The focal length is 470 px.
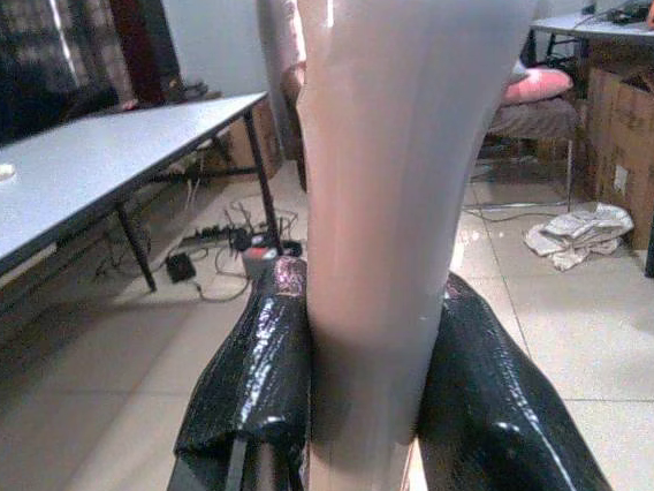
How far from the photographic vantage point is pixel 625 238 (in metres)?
1.450

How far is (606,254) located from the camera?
1.411 m

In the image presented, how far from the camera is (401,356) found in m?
0.068

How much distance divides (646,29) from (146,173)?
1.303 metres

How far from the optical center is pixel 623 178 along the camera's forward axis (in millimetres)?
1461

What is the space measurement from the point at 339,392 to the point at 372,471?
0.070 ft

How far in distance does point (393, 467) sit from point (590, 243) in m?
1.543

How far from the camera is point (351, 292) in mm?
62

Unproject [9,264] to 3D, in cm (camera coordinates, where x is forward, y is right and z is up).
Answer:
(53.7, -36.8, -2.2)

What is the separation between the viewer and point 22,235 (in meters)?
0.578

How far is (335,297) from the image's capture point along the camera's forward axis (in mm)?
64

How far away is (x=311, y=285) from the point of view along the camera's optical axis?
6.8cm

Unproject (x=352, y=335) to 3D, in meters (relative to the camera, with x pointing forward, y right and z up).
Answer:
(0.066, 0.004, -0.013)

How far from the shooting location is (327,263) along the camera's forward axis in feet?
0.205

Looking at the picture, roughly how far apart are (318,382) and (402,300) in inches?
0.88

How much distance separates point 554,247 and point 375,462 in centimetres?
155.2

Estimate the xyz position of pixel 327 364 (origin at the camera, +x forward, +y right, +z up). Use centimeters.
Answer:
(7.2, 0.0, -1.8)
